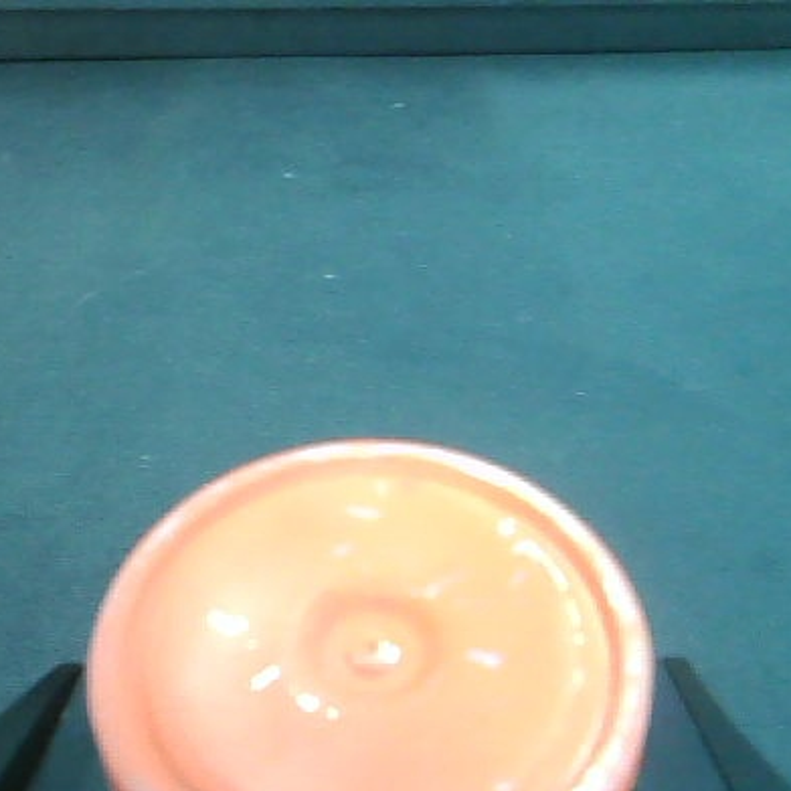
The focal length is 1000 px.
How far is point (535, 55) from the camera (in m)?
0.786
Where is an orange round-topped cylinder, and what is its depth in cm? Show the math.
Pixel: (371, 658)
Opposite edges: (90, 706), (648, 706)
Size in the image = 648 - 90 = 558 px
Actual size ≈ 4.6 cm
Distance from the camera = focal length × actual size / size in the image = 1000 × 4.6 / 558 = 8.2 cm
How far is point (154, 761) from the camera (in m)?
0.078
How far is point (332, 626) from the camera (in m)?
0.088
